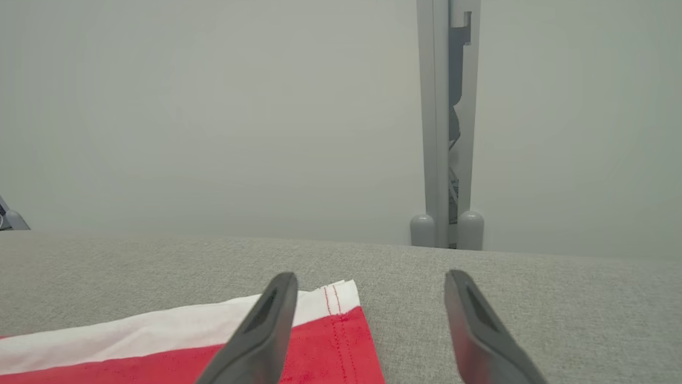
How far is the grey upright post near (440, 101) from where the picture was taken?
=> 49.8 centimeters
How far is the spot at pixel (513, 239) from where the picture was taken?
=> 55.1 centimeters
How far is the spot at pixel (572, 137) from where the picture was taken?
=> 46.1 centimeters
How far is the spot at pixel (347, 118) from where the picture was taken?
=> 54.4 centimeters
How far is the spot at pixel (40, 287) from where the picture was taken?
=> 30.0 centimeters
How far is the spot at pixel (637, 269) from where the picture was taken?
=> 21.9 centimeters
